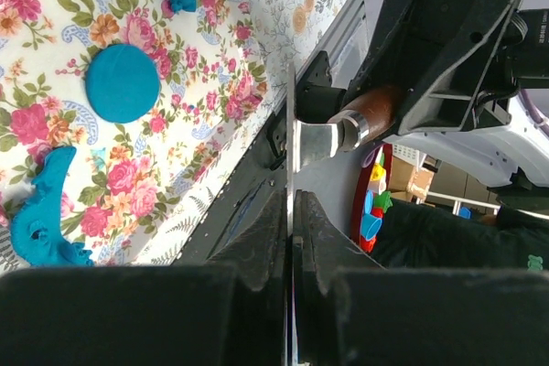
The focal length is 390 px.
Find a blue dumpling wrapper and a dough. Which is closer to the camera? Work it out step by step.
Blue dumpling wrapper: pixel (122, 82), depth ≈ 30.4 cm
Dough: pixel (40, 215), depth ≈ 25.6 cm
Depths: 25.6 < 30.4
Answer: dough
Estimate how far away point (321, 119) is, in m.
0.564
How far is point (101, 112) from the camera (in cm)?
29.2
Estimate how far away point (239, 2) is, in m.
0.412
